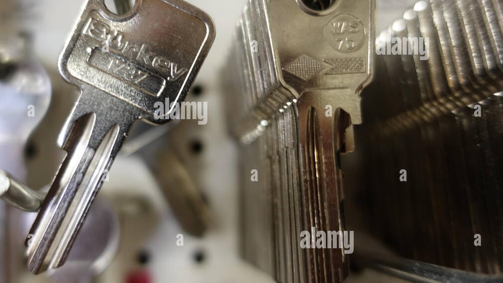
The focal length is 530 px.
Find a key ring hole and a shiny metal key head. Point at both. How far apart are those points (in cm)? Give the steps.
Key ring hole: pixel (318, 1), depth ~ 8.7 cm
Shiny metal key head: pixel (138, 47), depth ~ 8.8 cm
Offset in the image plane ~ 3.1 cm
Depth offset = 8.8 - 8.7 = 0.1 cm
Total distance = sqrt(offset in the image plane**2 + depth offset**2) = sqrt(3.1**2 + 0.1**2) = 3.1 cm
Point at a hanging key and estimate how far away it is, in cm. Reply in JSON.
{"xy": [299, 118], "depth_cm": 8.6}
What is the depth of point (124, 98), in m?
0.089
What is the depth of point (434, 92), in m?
0.099
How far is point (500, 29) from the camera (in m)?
0.087
